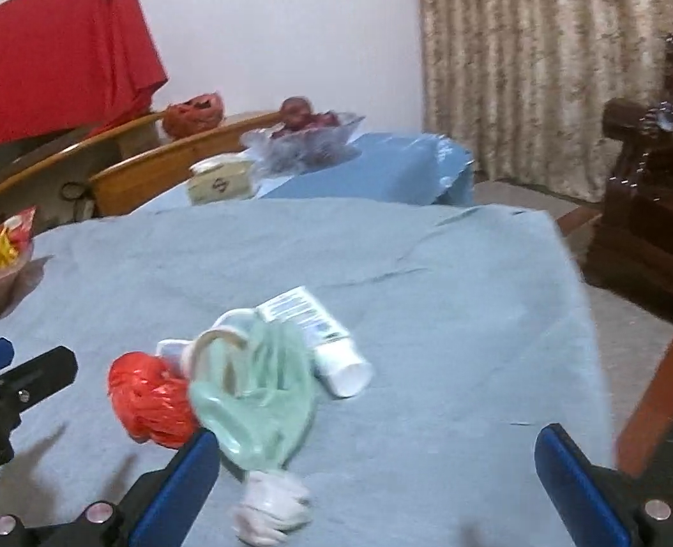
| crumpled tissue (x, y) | (271, 510) |
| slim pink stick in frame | No |
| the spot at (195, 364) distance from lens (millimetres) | 228 |
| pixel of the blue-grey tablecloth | (440, 297) |
